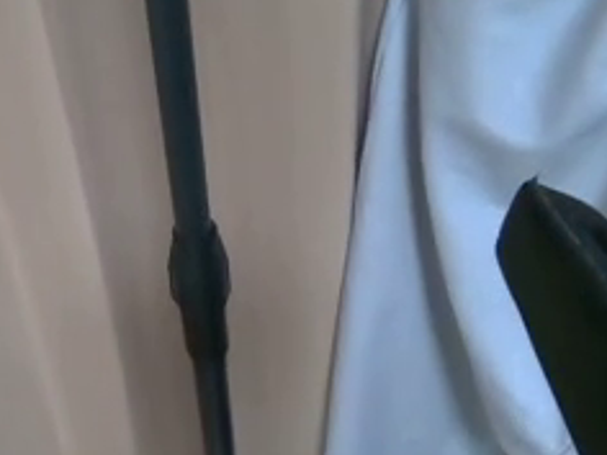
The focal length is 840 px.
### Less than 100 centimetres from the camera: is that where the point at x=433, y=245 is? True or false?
true

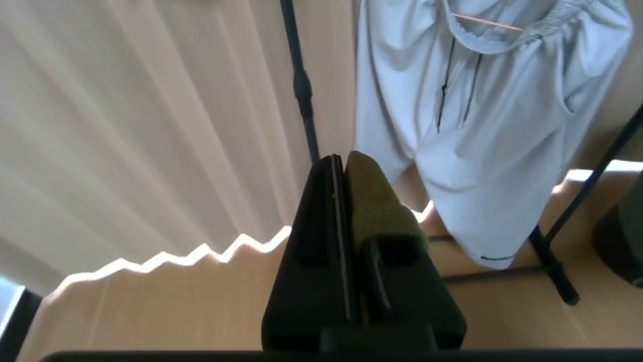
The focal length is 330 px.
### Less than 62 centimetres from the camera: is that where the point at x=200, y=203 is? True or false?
false

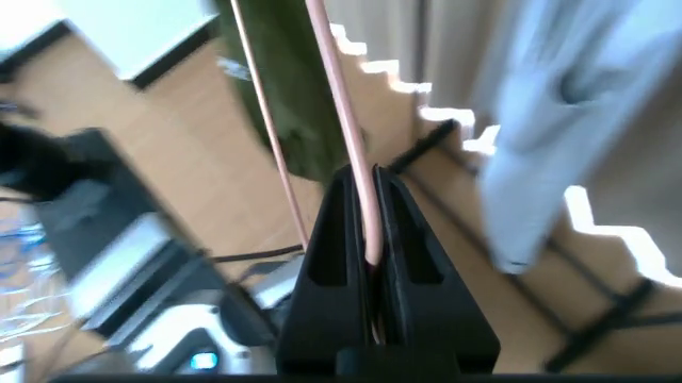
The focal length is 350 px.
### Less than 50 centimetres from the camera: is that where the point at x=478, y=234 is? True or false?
false

